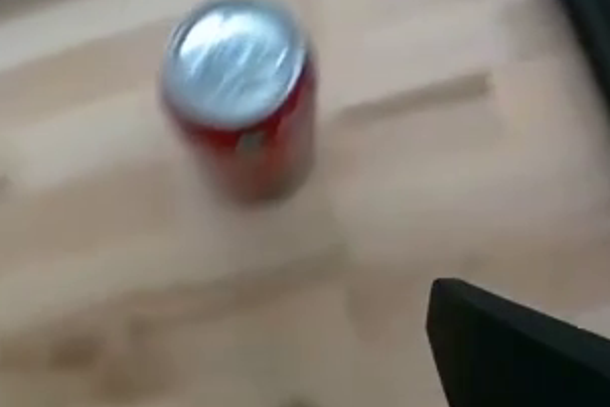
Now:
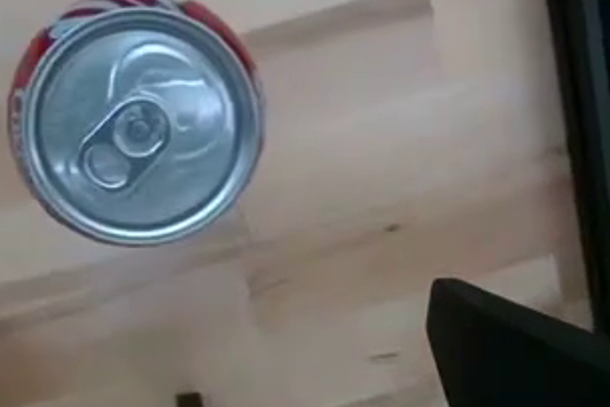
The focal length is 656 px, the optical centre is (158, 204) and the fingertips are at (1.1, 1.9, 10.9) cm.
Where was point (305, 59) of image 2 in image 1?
[392, 125]
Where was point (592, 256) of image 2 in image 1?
out of view
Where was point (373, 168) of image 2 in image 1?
[456, 209]
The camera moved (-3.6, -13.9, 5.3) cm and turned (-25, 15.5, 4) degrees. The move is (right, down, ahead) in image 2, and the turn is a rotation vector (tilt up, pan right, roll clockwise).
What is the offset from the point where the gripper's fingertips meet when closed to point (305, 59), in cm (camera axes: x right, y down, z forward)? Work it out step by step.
Match in image 1: (392, 125)
Lens distortion: small
Without the rotation = (392, 125) rotated by (25, -15.5, -4) degrees = (208, -202)
Shift in y = -202 - 59 = -261 px
Pixels from centre = -202 - 204 = -406 px
Depth = (focal length * move down - pixels from centre * move ahead) / shift = (656 * (-13.9) - (-406) * 5.3) / (-261) = (-9118.4 - (-2151.8)) / (-261) = -6966.6 / (-261) = 26.7 cm
Right of the camera = (x - centre x) * depth / focal length = (305 - 158) * 26.7 / 656 = 6.0 cm
Down from the camera = (y - centre y) * depth / focal length = (59 - 204) * 26.7 / 656 = -5.9 cm
From the fingertips = (right, down, depth) - fingertips = (6.0, -5.9, 26.7) - (1.1, 1.9, 10.9) = (4.9, -7.8, 15.8) cm
Between the fingers? no
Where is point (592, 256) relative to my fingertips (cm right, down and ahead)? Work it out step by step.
Match in image 1: out of view, so can't triangulate
Estimated depth ≈ 28.8 cm
Right of the camera ≈ 19.3 cm
Down from the camera ≈ 2.3 cm
From the fingertips = (right, down, depth) - fingertips = (19.3, 2.3, 28.8) - (1.1, 1.9, 10.9) = (18.2, 0.4, 17.9) cm
Between the fingers? no
